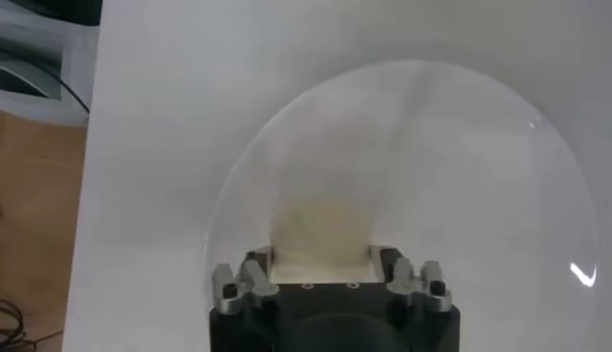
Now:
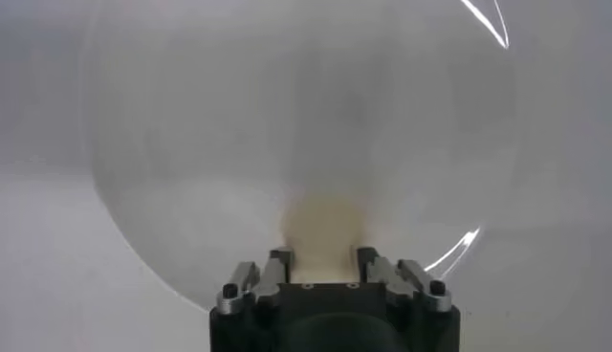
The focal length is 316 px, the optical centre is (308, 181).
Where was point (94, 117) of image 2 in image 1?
[215, 257]
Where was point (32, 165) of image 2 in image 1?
[147, 284]
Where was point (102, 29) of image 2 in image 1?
[237, 183]
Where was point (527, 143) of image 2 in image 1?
[596, 300]
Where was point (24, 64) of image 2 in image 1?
[160, 197]
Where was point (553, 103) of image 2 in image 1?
out of view
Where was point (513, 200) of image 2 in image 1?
out of view
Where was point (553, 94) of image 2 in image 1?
out of view
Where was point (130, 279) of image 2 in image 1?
out of view
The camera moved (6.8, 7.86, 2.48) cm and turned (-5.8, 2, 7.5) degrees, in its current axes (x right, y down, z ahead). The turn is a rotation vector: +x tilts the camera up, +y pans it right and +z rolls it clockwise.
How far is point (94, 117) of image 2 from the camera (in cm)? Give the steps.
In image 1: (215, 257)
Lens distortion: small
Without the rotation = (215, 257) rotated by (5.8, -2, -7.5) degrees = (214, 237)
Disparity in x = 214 − 94 = 120 px
Pixels from centre = 214 − 308 = -94 px
Depth = (focal length × move right − pixels from centre × move ahead) ÷ disparity = (316 × 6.8 − (-94) × 2.48) ÷ 120 = (2148.8 − (-233.12)) ÷ 120 = 2381.92 ÷ 120 = 19.8 cm
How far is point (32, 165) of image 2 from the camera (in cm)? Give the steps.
In image 1: (147, 284)
Lens distortion: small
Without the rotation = (147, 284) rotated by (5.8, -2, -7.5) degrees = (151, 272)
Disparity in x = 151 − 32 = 119 px
Pixels from centre = 151 − 308 = -157 px
Depth = (focal length × move right − pixels from centre × move ahead) ÷ disparity = (316 × 6.8 − (-157) × 2.48) ÷ 119 = (2148.8 − (-389.36)) ÷ 119 = 2538.16 ÷ 119 = 21.3 cm
